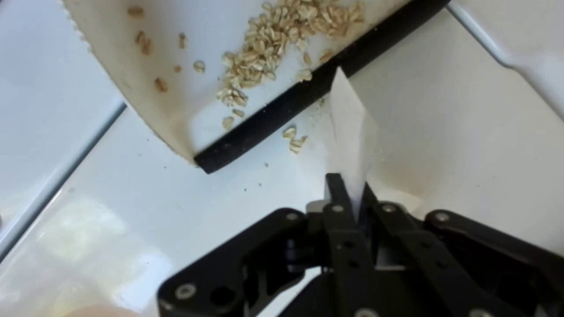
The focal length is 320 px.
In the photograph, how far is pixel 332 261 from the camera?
90 mm

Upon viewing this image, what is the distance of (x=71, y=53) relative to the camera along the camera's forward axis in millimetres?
192

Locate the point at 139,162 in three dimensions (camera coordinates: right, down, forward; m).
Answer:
(-0.092, 0.002, 0.207)

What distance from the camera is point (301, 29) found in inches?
7.61

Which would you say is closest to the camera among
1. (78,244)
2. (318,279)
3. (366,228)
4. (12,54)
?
(318,279)

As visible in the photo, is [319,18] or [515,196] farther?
[515,196]

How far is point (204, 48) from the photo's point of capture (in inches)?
7.62

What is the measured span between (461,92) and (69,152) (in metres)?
0.260

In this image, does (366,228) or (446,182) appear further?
(446,182)

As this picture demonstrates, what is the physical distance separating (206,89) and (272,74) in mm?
41

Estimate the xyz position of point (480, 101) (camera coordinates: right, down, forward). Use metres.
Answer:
(0.136, -0.040, 0.224)

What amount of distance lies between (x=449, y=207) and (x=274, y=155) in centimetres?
13.2

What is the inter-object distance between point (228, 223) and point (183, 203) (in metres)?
0.033

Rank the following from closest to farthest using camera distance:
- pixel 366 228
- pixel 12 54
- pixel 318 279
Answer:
pixel 318 279, pixel 366 228, pixel 12 54

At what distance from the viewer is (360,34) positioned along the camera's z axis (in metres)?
0.199

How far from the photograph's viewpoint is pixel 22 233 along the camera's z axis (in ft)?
0.682

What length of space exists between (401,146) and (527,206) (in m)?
0.110

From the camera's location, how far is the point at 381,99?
0.707ft

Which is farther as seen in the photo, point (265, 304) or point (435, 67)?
point (435, 67)

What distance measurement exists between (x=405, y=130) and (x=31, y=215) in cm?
25.1

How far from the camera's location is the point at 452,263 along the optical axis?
0.293ft

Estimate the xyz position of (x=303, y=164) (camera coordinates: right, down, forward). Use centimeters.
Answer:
(1.3, 0.3, 21.5)

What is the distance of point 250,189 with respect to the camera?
215 mm
